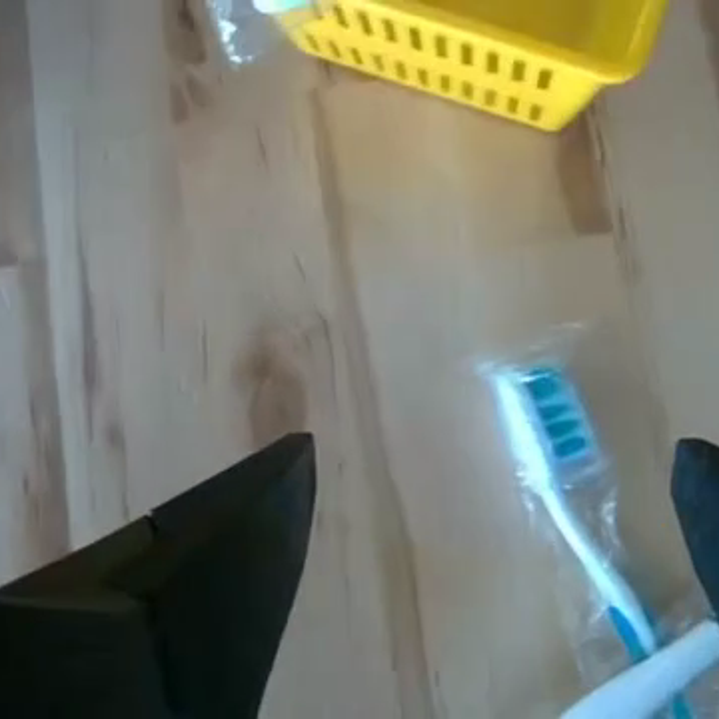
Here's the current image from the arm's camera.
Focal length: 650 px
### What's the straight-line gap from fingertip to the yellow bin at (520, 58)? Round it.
Distance is 11 centimetres.

